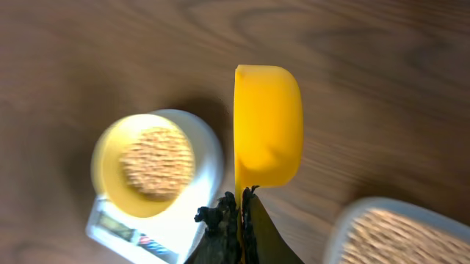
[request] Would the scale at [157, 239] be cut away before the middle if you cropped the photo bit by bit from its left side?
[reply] Yes
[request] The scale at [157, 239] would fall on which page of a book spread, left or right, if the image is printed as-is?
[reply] Left
